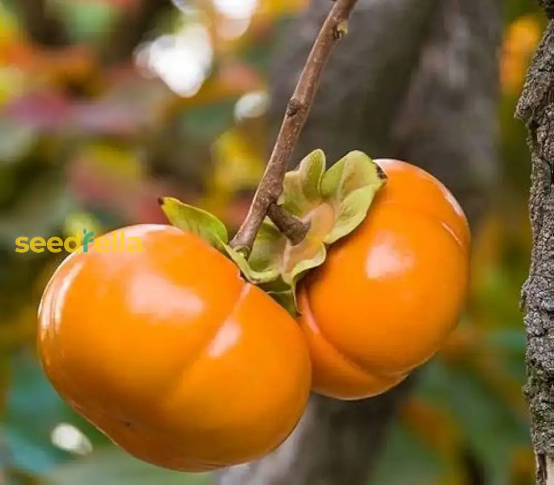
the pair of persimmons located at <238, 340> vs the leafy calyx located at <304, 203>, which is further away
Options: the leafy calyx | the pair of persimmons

the leafy calyx

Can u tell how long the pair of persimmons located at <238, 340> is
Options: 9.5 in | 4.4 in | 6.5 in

4.4 in

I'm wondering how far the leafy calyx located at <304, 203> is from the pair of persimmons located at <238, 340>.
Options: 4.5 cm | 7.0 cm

7.0 cm

